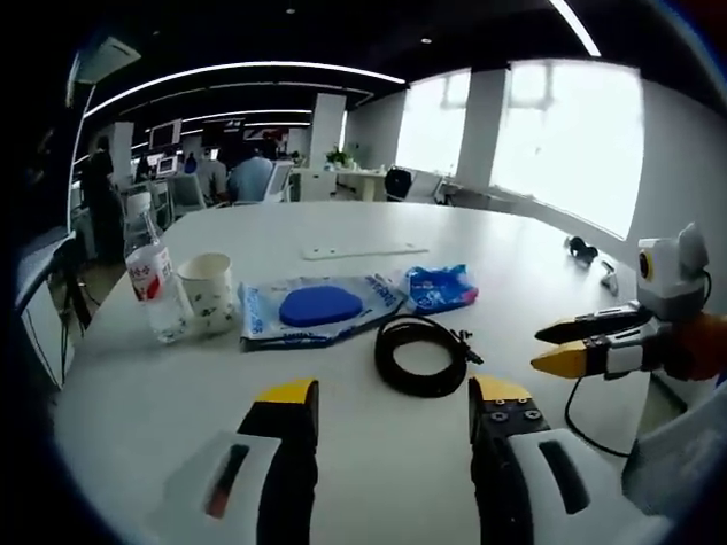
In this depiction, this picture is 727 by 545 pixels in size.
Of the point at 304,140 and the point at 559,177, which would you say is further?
the point at 304,140

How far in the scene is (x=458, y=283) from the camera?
39.6 centimetres

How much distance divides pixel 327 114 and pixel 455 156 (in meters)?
3.316

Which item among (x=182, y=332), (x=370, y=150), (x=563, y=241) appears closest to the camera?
(x=182, y=332)

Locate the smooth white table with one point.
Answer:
(133, 399)

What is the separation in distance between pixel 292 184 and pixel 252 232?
107.19 inches

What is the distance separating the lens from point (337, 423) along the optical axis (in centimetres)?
17.9

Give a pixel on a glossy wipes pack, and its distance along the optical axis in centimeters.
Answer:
(321, 309), 30.6 centimeters

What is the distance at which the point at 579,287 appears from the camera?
1.570 feet

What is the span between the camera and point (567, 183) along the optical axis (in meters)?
1.669

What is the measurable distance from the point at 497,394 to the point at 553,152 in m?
2.840

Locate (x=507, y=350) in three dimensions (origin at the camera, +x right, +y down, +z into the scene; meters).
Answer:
(0.188, 0.103, 0.269)

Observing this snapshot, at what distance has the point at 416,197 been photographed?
8.285 ft

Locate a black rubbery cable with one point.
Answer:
[422, 357]

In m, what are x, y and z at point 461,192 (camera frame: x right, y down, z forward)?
(1.191, -1.008, 2.731)

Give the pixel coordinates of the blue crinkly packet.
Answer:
(439,287)

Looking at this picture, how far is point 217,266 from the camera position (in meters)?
0.268

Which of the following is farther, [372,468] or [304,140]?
[304,140]

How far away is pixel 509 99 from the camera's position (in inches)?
78.43

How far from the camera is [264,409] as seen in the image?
0.078 meters

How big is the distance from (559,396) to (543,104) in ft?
9.821
